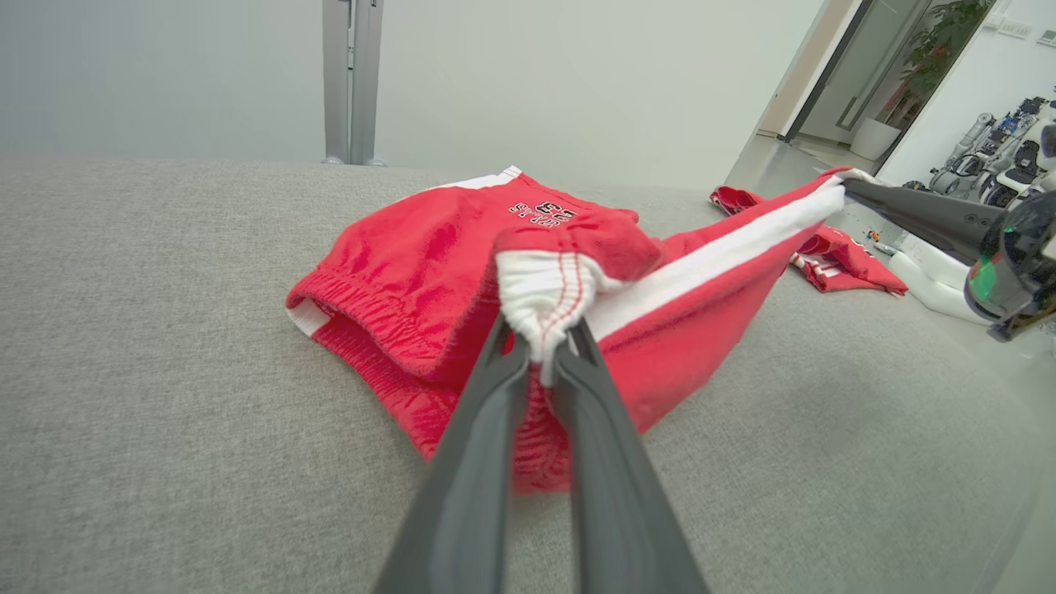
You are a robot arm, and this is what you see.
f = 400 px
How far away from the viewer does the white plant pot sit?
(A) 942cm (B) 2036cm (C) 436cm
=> (C) 436cm
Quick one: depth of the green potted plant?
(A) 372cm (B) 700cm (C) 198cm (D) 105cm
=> (A) 372cm
